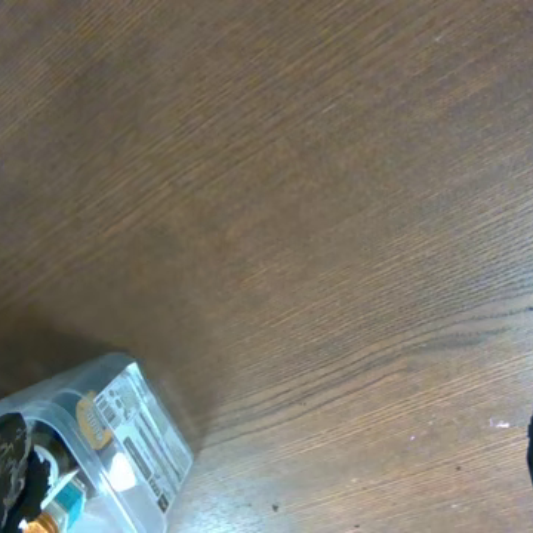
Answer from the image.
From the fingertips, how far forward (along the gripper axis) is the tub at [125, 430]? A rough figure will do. 16 cm
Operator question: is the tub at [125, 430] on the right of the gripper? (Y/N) N
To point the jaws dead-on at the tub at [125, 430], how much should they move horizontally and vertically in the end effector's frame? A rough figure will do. 9 cm left; 15 cm down
